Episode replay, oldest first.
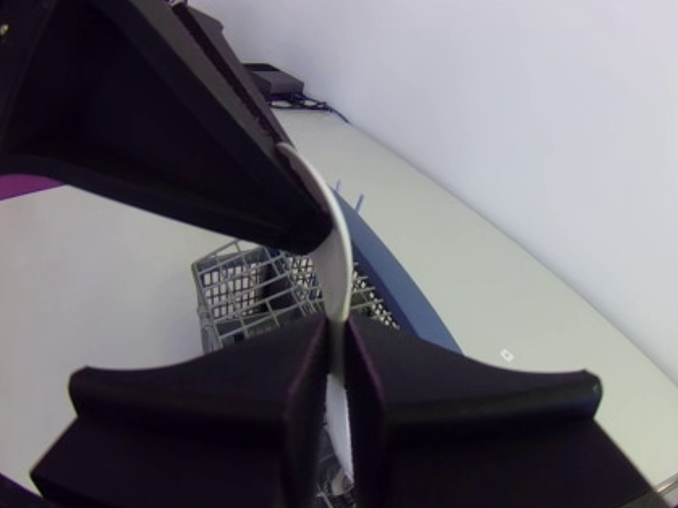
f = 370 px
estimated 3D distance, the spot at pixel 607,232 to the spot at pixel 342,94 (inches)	30
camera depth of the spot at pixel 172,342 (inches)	14
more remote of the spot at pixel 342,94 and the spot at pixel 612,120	spot at pixel 342,94
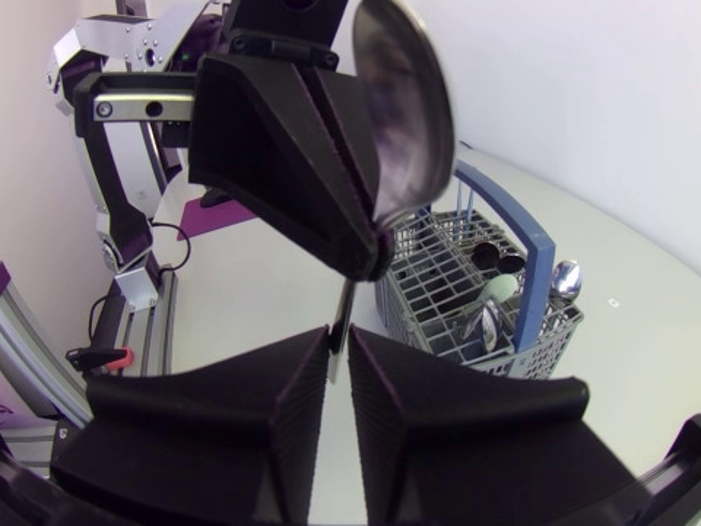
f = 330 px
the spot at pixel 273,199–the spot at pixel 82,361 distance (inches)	17
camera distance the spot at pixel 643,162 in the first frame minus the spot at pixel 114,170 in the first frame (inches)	15
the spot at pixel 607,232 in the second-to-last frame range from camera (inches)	21
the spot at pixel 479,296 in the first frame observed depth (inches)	20
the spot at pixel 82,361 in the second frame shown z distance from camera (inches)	13
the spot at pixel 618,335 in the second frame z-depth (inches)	13
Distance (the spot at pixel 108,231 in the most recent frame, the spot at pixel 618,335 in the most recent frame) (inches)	28
